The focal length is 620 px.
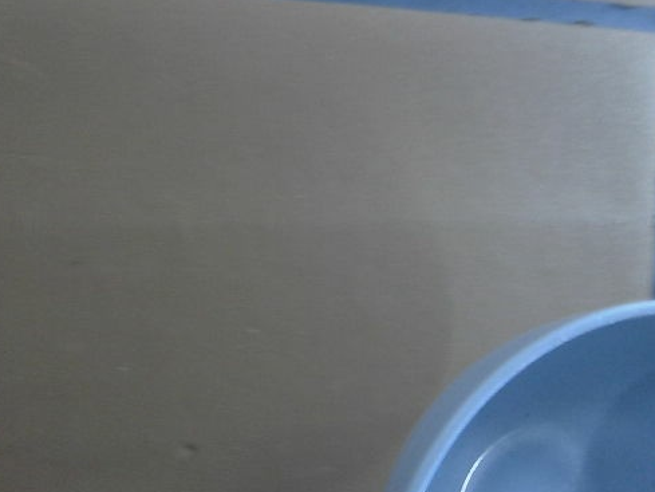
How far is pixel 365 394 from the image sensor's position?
0.763ft

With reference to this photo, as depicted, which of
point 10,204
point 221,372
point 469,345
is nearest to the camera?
point 10,204

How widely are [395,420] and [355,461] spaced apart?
21 millimetres

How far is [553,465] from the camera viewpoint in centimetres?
20.1

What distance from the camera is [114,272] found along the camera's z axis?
20.4cm

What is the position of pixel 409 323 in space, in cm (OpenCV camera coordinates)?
(3.1, 2.9, 23.5)

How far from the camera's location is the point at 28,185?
0.19 meters

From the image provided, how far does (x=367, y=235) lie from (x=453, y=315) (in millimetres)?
47

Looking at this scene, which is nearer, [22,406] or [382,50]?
[22,406]

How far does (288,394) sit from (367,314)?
0.133 feet

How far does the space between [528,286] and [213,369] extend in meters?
0.13

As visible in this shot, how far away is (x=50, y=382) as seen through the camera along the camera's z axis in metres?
0.20

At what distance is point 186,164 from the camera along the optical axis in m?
0.21

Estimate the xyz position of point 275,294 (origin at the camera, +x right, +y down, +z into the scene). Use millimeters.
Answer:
(-18, 17, 219)

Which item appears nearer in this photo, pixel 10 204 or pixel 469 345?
pixel 10 204

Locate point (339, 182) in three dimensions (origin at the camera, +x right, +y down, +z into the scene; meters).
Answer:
(0.004, -0.022, 0.222)

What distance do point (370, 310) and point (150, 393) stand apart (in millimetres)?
82

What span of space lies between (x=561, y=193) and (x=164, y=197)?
153mm

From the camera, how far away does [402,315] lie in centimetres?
23.4

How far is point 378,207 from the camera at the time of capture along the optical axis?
0.745 ft

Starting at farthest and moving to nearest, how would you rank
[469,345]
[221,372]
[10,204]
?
[469,345], [221,372], [10,204]

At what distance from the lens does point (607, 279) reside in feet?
0.84

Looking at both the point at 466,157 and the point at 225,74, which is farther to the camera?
the point at 466,157
